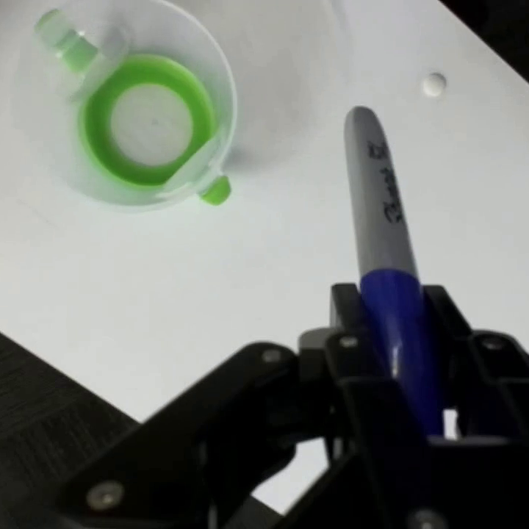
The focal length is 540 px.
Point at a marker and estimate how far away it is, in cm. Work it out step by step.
Pixel: (389, 285)
Endpoints: (361, 280), (415, 267)
Size in the image = sqrt((415 - 361)^2 + (280 - 267)^2) = 56 px
Physical size: about 1.7 cm
Depth = focal length * physical size / size in the image = 540 * 1.7 / 56 = 16.4 cm
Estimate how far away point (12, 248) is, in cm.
29.2
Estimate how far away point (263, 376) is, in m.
0.112
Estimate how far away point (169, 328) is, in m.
0.308
